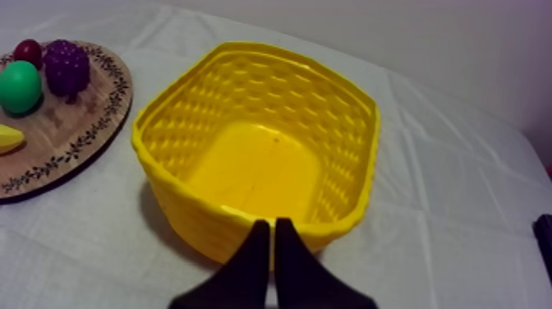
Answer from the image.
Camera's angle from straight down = 45 deg
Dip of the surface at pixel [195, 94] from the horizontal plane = 76 deg
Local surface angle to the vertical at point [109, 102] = 83 deg
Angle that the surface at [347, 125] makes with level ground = 77 deg
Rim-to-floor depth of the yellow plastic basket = 0.101 meters
